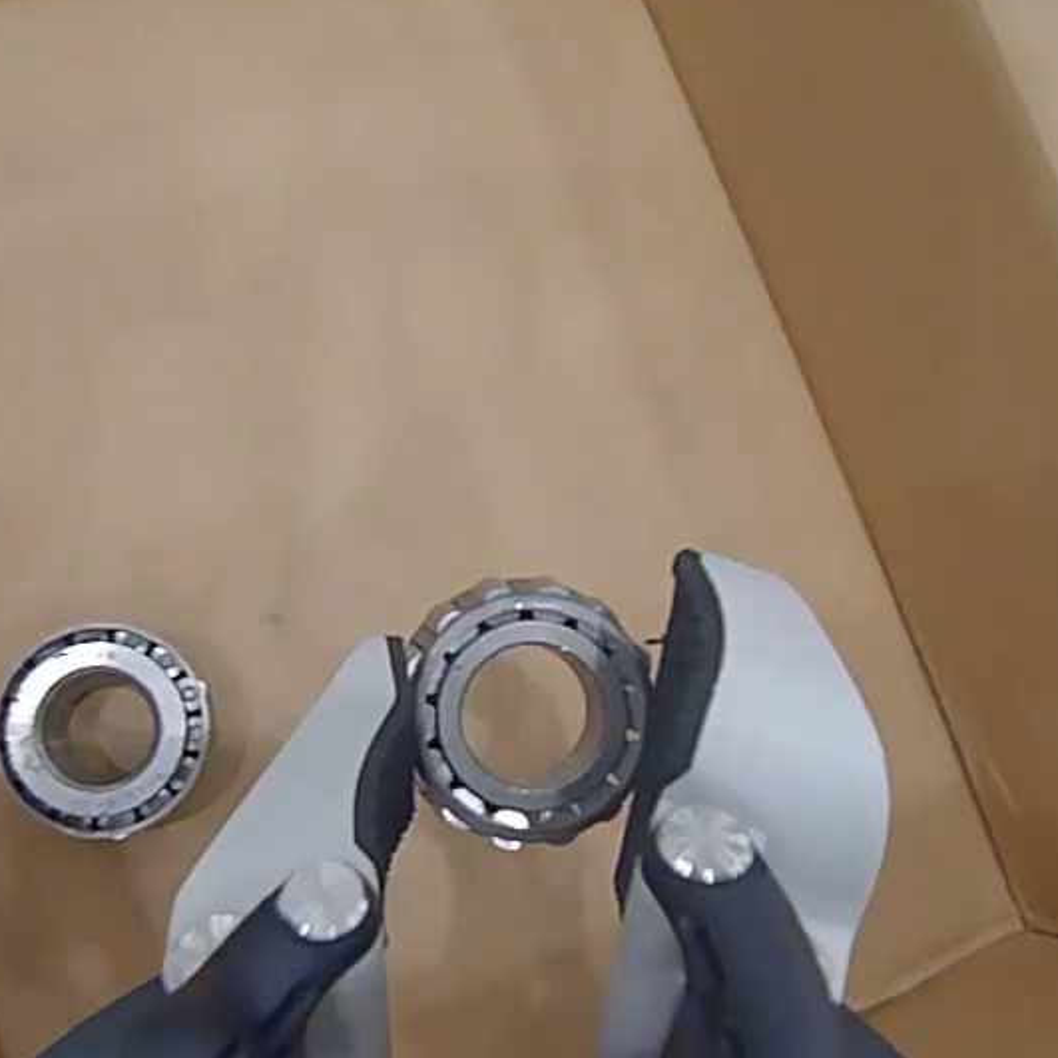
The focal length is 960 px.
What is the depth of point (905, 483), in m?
0.18
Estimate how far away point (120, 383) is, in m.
0.19
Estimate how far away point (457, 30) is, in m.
0.20
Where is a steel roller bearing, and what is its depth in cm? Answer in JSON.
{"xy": [529, 809], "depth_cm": 12.1}
